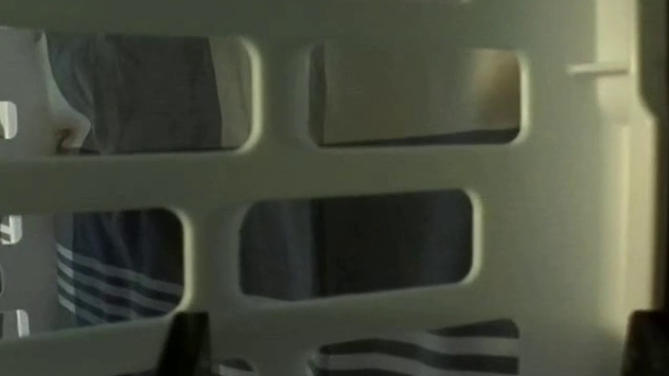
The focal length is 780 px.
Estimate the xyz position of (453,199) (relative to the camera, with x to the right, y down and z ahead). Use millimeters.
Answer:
(34, 4, 231)

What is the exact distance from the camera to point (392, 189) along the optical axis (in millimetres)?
175

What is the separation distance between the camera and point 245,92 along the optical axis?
315 millimetres

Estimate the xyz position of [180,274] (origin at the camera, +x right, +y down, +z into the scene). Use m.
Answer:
(-0.071, 0.040, 0.352)

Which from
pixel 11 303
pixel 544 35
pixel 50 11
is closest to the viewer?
pixel 50 11

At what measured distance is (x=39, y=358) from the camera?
13.9 centimetres

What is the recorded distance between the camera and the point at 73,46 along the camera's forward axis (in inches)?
17.18

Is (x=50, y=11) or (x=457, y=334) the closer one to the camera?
(x=50, y=11)

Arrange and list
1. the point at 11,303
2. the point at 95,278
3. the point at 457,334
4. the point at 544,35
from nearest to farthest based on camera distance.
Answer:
the point at 544,35 → the point at 457,334 → the point at 95,278 → the point at 11,303

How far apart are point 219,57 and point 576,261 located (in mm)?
180

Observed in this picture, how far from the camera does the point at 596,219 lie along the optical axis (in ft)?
0.678

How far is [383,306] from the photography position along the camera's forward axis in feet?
0.581

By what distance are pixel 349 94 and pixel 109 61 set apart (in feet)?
0.597

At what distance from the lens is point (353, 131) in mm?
265

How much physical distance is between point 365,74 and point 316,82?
0.077 ft

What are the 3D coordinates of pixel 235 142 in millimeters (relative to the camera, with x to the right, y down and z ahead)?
(-41, -19, 323)

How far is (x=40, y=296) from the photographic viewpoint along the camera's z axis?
499 mm

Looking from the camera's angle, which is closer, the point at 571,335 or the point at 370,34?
the point at 370,34

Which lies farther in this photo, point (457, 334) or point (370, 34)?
point (457, 334)

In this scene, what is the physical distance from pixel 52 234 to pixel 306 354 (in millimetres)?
373

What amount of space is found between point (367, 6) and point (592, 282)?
9.3 cm

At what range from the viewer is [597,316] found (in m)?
0.204

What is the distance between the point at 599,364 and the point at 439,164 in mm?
71
